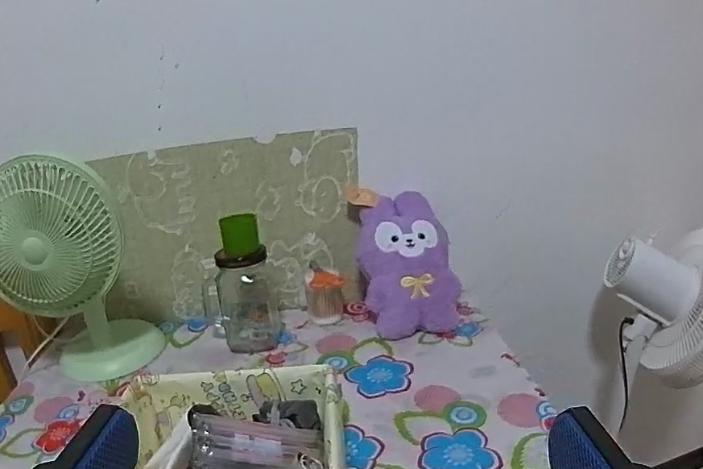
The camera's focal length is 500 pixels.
1. which direction does the purple plush bunny seen at (402, 252) need to be dragged to reach the white fan seen at (692, 296), right or left?
right
2. Is the purple plush bunny seen at (402, 252) too wide for gripper fingers that max out at 4.9 centimeters? (Y/N)
Y
